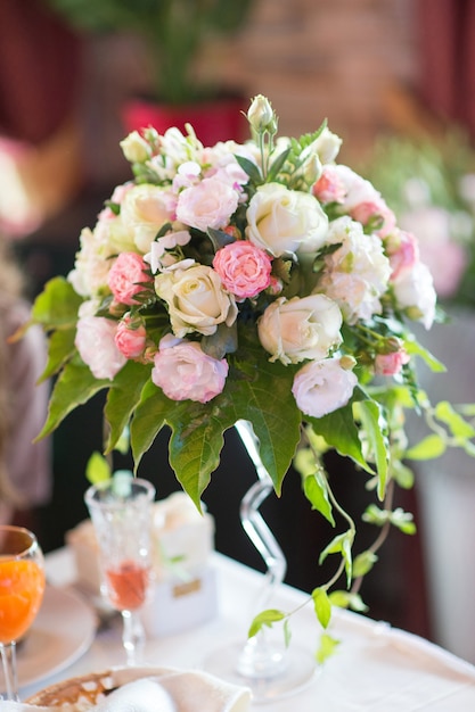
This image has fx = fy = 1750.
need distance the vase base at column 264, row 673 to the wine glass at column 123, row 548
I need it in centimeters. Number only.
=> 16
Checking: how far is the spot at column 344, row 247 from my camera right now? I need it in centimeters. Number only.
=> 135
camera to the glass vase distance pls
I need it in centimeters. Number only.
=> 151
